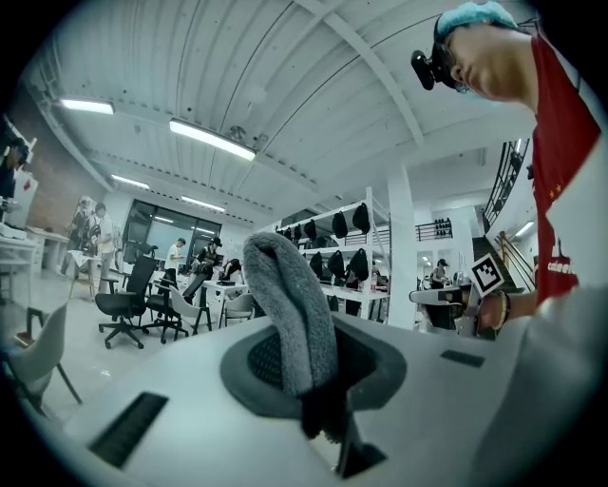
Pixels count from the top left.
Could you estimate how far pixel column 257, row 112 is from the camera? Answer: 1.37 metres
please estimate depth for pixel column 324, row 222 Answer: 1.93 metres
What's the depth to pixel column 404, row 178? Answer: 1.47 metres
